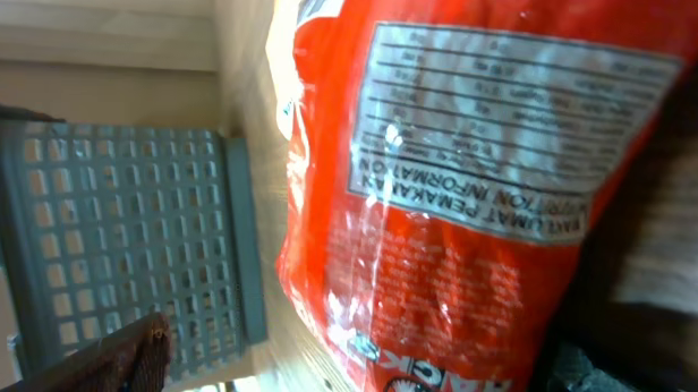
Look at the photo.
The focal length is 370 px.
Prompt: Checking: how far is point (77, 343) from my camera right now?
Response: Close to 17.0 inches.

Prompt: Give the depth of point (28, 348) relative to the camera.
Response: 16.1 inches or so.

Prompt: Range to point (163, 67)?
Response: Point (163, 67) sits about 30.1 inches away.

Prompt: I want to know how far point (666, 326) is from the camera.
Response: That's 2.7 inches.

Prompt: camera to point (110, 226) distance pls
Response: Roughly 17.0 inches from the viewpoint.

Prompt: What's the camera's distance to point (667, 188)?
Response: 2.6 inches from the camera.

